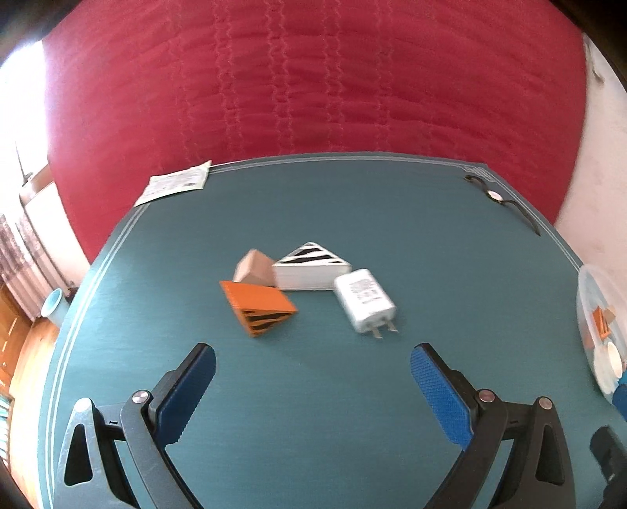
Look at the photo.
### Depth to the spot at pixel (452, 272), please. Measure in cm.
21.5 centimetres

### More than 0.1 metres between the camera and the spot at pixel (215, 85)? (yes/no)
yes

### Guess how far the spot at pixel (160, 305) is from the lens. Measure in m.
0.198 metres

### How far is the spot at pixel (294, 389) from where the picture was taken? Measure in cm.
14.9 centimetres

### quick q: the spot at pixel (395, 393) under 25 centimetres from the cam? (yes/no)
yes

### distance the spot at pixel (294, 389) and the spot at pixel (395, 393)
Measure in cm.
6.8 centimetres

